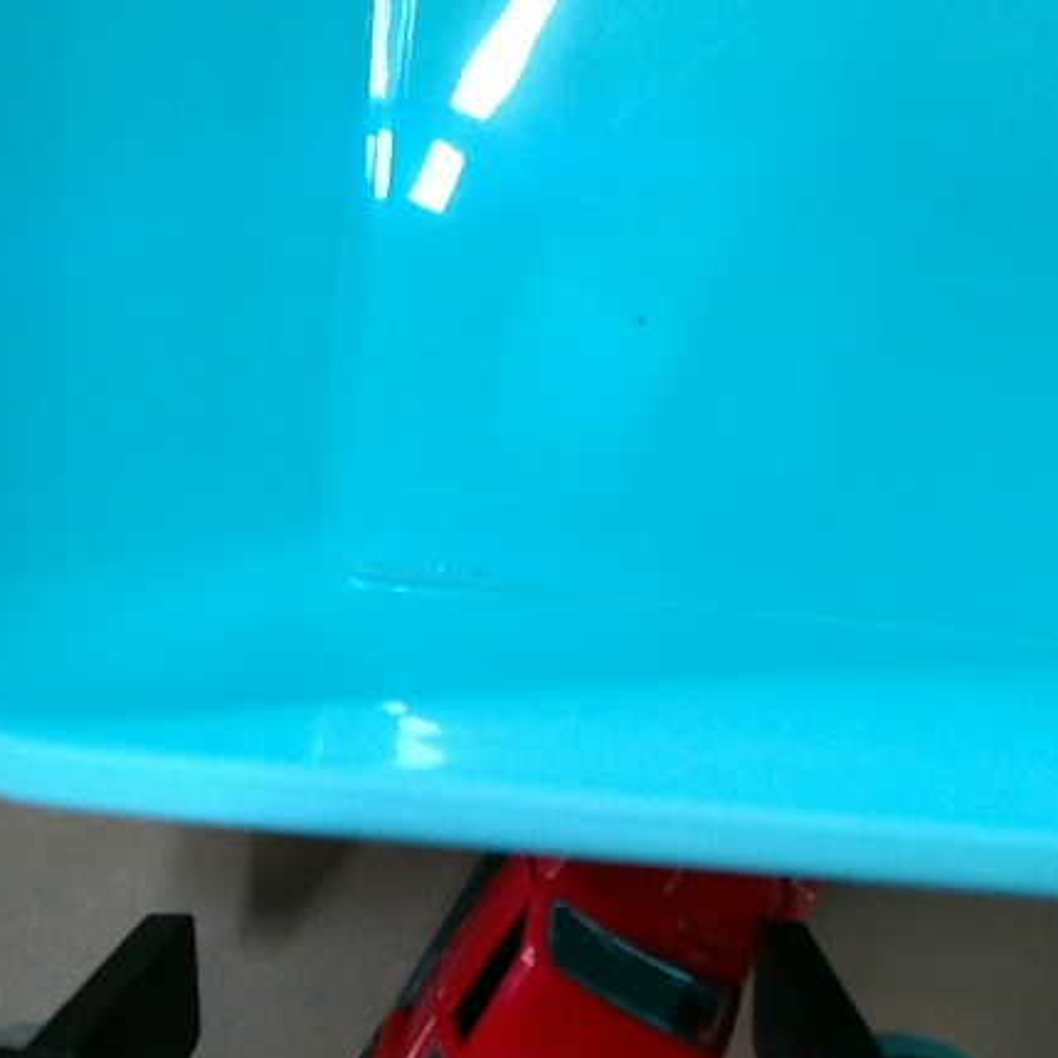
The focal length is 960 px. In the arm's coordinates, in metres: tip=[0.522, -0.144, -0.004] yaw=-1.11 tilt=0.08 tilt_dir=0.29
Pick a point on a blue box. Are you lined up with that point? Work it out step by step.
Blue box: at (492, 741)
Spot straight below the gripper: (483, 943)
Offset right in the image ≈ 0.005 m
Offset up in the image ≈ 0.050 m
Image right, in the arm's axes = (cos(yaw), sin(yaw)) = (cos(-1.11), sin(-1.11)) = (0.445, -0.896)
Image up, in the arm's axes = (-sin(yaw), cos(yaw)) = (0.896, 0.445)
Move = offset right · image right + offset up · image up = 0.005 · (0.445, -0.896) + 0.050 · (0.896, 0.445) = (0.047, 0.018) m
Target = tip + move = (0.522, -0.144) + (0.047, 0.018) = (0.569, -0.126) m
Distance to move = √(0.047² + 0.018²) = 0.050 m
Lined up (within 0.02 m)? 0.050 ≥ 0.02, so no
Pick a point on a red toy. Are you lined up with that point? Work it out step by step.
Red toy: at (553, 1027)
Spot straight below the gripper: (483, 943)
Offset right in the image ≈ 0.011 m
Offset up in the image ≈ -0.001 m
Image right, in the arm's axes = (cos(yaw), sin(yaw)) = (cos(-1.11), sin(-1.11)) = (0.445, -0.896)
Image up, in the arm's axes = (-sin(yaw), cos(yaw)) = (0.896, 0.445)
Move = offset right · image right + offset up · image up = 0.011 · (0.445, -0.896) + (-0.001) · (0.896, 0.445) = (0.004, -0.010) m
Target = tip + move = (0.522, -0.144) + (0.004, -0.010) = (0.526, -0.154) m
Distance to move = √(0.004² + (-0.010)²) = 0.011 m
Lined up (within 0.02 m)? 0.011 < 0.02, so yes
